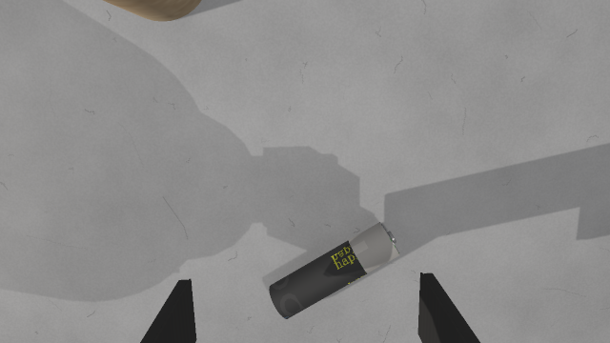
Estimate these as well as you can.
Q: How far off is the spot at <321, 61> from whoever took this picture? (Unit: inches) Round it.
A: 6
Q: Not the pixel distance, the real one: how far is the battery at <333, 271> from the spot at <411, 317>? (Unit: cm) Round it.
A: 5
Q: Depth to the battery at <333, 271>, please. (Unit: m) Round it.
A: 0.15
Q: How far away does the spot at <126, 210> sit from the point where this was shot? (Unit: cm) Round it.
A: 16
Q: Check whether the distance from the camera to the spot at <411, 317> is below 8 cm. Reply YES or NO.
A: NO
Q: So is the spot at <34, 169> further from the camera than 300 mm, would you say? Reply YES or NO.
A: NO
